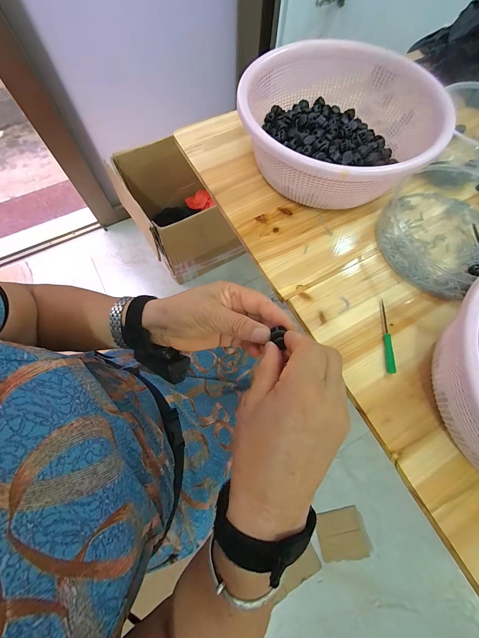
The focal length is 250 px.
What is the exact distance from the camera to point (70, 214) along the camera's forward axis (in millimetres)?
1350

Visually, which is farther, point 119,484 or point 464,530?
point 464,530

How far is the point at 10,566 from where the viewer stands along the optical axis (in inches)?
5.52

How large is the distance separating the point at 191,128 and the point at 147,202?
83.0cm

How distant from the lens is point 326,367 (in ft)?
0.554

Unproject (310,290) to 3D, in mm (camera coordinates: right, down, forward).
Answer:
(97, -39, 346)

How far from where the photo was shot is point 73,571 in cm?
16.3

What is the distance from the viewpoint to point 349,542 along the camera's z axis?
2.921ft

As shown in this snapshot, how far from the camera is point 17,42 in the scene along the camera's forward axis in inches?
31.01

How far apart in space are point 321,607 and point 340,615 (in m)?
0.059

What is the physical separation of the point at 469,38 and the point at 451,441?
0.741 meters

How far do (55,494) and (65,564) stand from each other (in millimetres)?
41

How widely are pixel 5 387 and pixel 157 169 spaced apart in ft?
3.941

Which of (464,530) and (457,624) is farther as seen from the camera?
(457,624)

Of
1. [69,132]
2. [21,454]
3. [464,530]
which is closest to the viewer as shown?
[21,454]

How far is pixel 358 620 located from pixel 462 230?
1146mm

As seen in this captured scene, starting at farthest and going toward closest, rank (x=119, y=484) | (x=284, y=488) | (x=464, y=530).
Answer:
(x=464, y=530) → (x=119, y=484) → (x=284, y=488)

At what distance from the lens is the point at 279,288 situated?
13.72 inches

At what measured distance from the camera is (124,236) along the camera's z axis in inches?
52.53

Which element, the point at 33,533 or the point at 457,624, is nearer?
the point at 33,533

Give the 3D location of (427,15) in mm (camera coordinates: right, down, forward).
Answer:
(721, -1163, 970)

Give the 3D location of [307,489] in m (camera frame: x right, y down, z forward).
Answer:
(0.040, 0.102, 0.151)

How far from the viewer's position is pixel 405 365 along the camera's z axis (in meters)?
0.308
